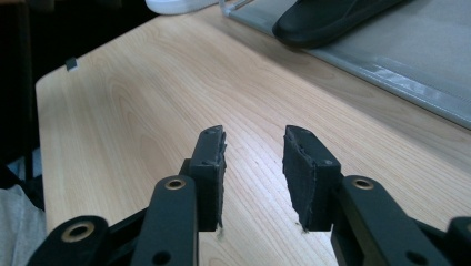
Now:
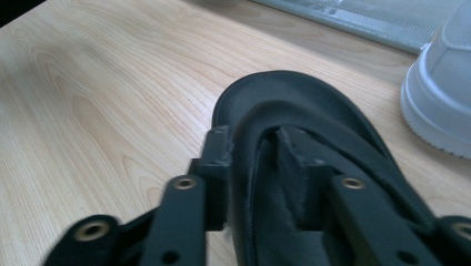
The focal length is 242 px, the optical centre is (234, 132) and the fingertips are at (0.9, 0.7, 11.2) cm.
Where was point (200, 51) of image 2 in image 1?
[270, 109]
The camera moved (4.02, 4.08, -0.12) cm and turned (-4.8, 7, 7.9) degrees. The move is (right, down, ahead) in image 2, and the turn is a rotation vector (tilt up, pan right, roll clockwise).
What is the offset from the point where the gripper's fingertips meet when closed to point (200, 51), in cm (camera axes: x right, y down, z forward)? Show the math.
In image 1: (270, 109)
Lens distortion: small
Without the rotation = (270, 109) rotated by (4.8, -7, -7.9) degrees = (236, 86)
Shift in x = 236 − 200 = 36 px
Pixels from centre = 236 − 234 = 2 px
Depth = (focal length × move right − pixels from centre × move ahead) / shift = (242 × 4.02 − 2 × (-0.12)) / 36 = (972.84 − (-0.24)) / 36 = 973.08 / 36 = 27.0 cm
Right of the camera = (x − centre x) × depth / focal length = (200 − 234) × 27.0 / 242 = -3.8 cm
Down from the camera = (y − centre y) × depth / focal length = (51 − 132) × 27.0 / 242 = -9.0 cm
From the fingertips = (right, down, depth) − fingertips = (-3.8, -9.0, 27.0) − (0.9, 0.7, 11.2) = (-4.7, -9.7, 15.8) cm
Is that point where the fingertips would close? no
